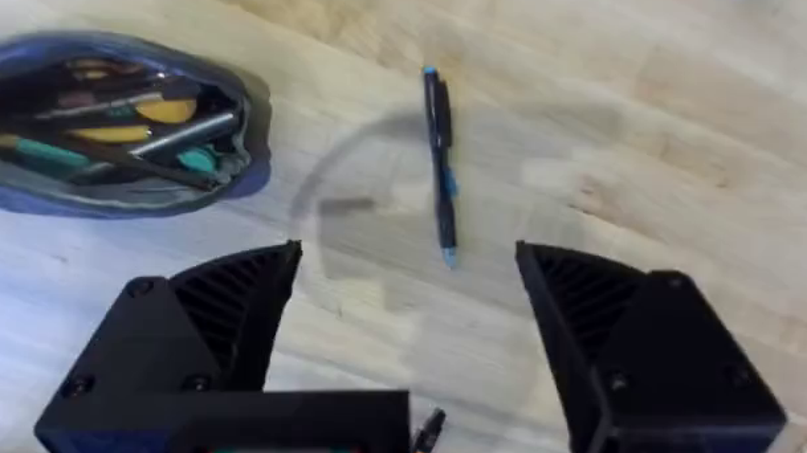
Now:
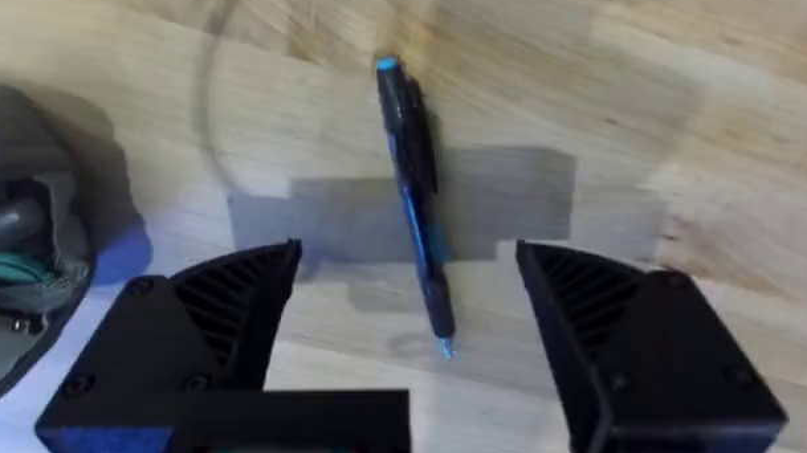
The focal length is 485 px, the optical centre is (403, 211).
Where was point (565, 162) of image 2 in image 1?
[523, 138]
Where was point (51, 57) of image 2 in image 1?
[247, 53]
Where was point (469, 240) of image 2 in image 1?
[468, 184]
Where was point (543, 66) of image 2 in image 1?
[511, 82]
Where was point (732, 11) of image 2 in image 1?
[604, 62]
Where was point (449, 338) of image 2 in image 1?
[451, 250]
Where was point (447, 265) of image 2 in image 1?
[453, 198]
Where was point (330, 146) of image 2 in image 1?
[392, 117]
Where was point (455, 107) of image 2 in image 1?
[463, 100]
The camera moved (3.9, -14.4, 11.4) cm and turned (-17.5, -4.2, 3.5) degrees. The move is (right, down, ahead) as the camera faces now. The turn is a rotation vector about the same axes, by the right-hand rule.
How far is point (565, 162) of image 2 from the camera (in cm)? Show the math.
Match in image 1: (523, 138)
Lens distortion: small
Corrected for the turn = (523, 138) rotated by (17.5, 4.2, -3.5) degrees = (566, -40)
Disparity in y = -40 - 162 = -202 px
Pixels from centre = -40 - 211 = -251 px
Depth = (focal length · move down - pixels from centre · move ahead) / disparity = (485 · (-14.4) - (-251) · 11.4) / (-202) = (-6984 - (-2861.4)) / (-202) = -4122.6 / (-202) = 20.4 cm
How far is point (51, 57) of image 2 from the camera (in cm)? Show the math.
Match in image 1: (247, 53)
Lens distortion: small
Corrected for the turn = (247, 53) rotated by (17.5, 4.2, -3.5) degrees = (248, -118)
Disparity in x = 248 - 51 = 197 px
Pixels from centre = 248 - 403 = -155 px
Depth = (focal length · move right - pixels from centre · move ahead) / disparity = (485 · 3.9 - (-155) · 11.4) / 197 = (1891.5 - (-1767)) / 197 = 3658.5 / 197 = 18.6 cm
